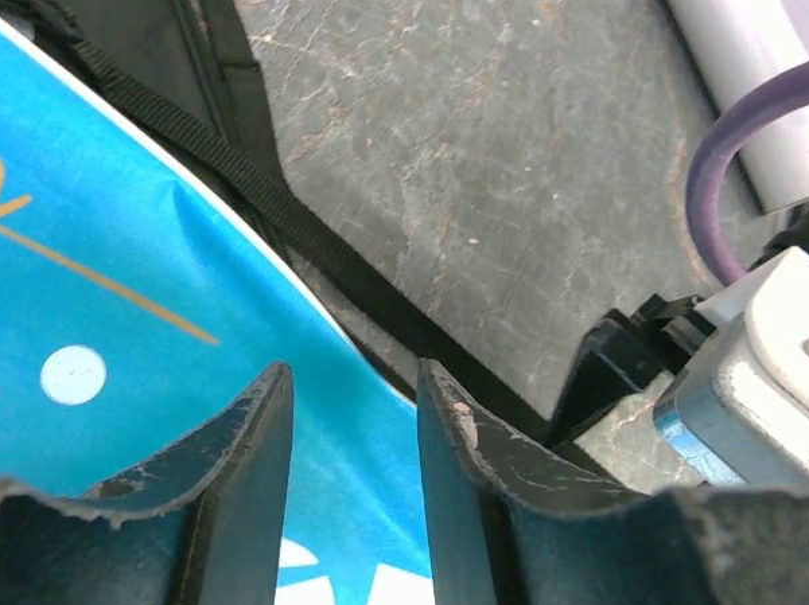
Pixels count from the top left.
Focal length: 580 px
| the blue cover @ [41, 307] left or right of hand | left |
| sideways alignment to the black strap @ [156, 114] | 0.076 m to the left |
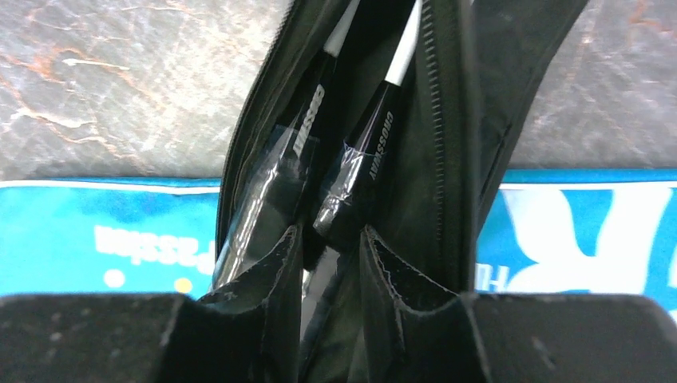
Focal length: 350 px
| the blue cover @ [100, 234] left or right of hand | left |
